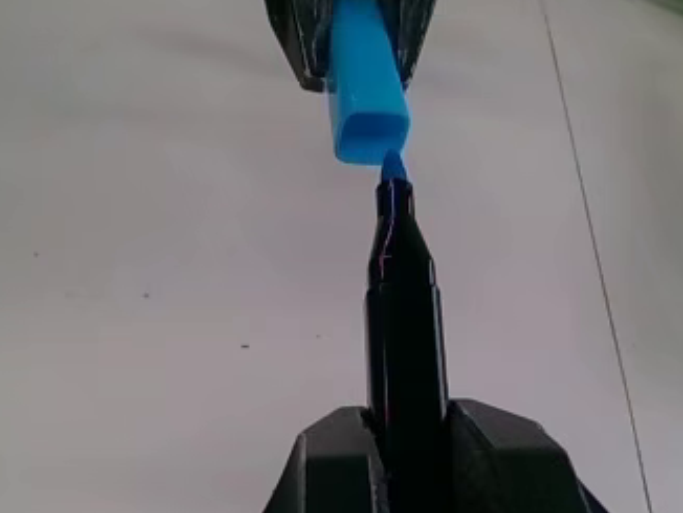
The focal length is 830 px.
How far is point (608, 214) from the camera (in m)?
0.36
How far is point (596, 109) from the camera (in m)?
0.39
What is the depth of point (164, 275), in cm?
25.9
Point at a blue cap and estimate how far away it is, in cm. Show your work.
Position in the image: (367, 99)
Opposite edges: (329, 76), (399, 76)
Size in the image = 399 - 329 = 70 px
Real size ≈ 1.0 cm
Distance from the camera = focal length * real size / size in the image = 830 * 1.0 / 70 = 11.9 cm
